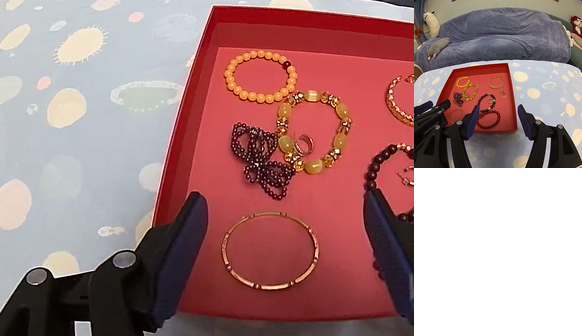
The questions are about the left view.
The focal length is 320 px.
- distance camera to the point at (203, 192): 0.23 m.
- distance camera to the blue spotted cloth @ (37, 106): 0.30 m.
- distance camera to the red tray @ (325, 21): 0.25 m.
- distance camera to the point at (300, 291): 0.19 m.
- distance camera to the point at (327, 113): 0.25 m.
- distance camera to the point at (228, 318): 0.19 m.
- measured depth of the point at (209, 188): 0.23 m.
- the point at (286, 122) depth: 0.24 m.
